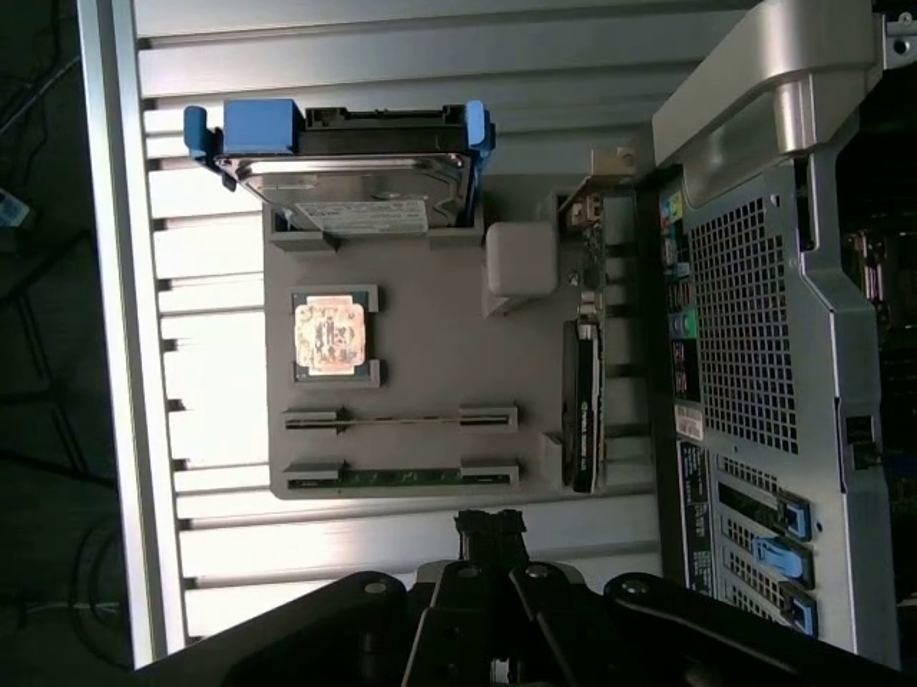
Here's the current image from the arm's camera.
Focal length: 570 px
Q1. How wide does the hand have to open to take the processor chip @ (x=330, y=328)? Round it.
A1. 4 cm

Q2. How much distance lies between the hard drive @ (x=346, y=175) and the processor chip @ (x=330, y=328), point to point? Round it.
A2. 14 cm

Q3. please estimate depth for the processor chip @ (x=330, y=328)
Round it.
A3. 35 cm

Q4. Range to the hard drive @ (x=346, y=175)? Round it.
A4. 23 cm

